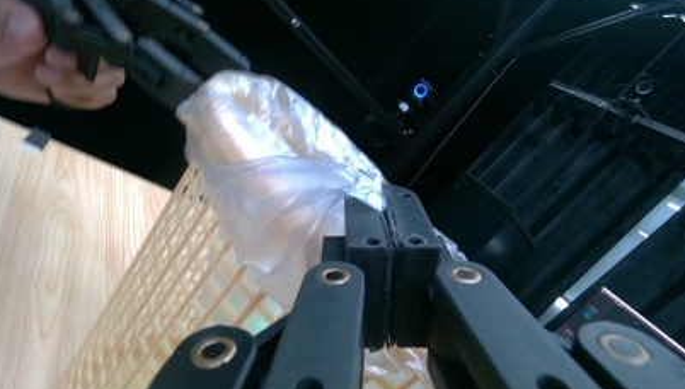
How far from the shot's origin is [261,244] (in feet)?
0.419

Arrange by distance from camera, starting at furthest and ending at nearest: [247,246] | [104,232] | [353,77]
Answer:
1. [353,77]
2. [104,232]
3. [247,246]

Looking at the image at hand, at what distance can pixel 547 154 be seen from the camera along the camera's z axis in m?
2.278

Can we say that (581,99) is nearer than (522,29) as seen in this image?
No

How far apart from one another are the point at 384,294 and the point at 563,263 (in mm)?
2290

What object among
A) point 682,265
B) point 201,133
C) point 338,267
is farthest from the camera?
point 682,265

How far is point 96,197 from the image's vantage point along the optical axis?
1.576ft

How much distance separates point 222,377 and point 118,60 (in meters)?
0.213

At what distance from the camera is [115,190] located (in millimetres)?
518

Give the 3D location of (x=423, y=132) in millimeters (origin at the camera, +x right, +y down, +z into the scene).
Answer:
(345, -265, 1574)

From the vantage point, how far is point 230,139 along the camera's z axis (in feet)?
0.518

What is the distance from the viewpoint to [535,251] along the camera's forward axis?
82.70 inches

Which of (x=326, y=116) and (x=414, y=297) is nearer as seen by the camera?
(x=414, y=297)

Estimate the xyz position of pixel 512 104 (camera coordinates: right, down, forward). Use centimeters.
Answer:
(73.0, -38.6, 157.7)

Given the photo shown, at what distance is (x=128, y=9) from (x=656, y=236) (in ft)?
7.753

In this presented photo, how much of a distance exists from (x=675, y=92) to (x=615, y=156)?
1.522ft

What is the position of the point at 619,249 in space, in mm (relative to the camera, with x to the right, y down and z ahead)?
(1438, 288, 1888)

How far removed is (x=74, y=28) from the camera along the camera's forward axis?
19.4 cm

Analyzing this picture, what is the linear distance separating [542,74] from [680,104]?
1114 millimetres

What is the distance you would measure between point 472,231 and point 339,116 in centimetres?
78.5

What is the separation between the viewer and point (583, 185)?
209.7 centimetres

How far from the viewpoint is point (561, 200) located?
6.981ft

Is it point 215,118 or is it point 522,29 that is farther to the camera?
point 522,29
